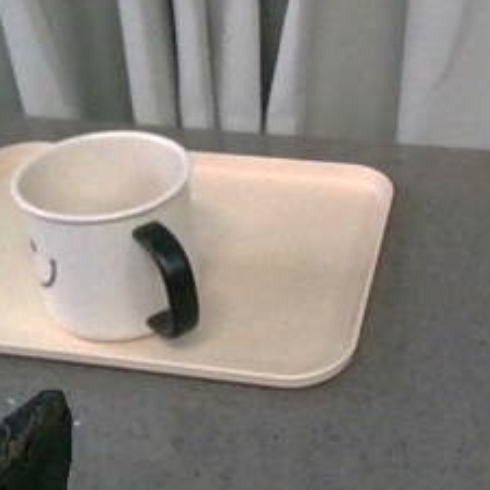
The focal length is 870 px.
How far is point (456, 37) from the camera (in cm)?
60.7
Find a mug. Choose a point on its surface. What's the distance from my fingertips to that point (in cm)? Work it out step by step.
Where the fingertips would meet: at (426, 421), depth ~ 10.0 cm
Mug: at (100, 196), depth ~ 50.8 cm
Ahead = object depth - fingertip depth = 50.8 - 10.0 = 40.8 cm
Right of the fingertips ~ -16.0 cm
Down from the fingertips ~ -4.1 cm
Total distance = sqrt(ahead**2 + right**2 + down**2) = sqrt(40.8**2 + (-16.0)**2 + (-4.1)**2) = 44.0 cm
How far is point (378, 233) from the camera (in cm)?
56.7
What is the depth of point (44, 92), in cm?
70.8
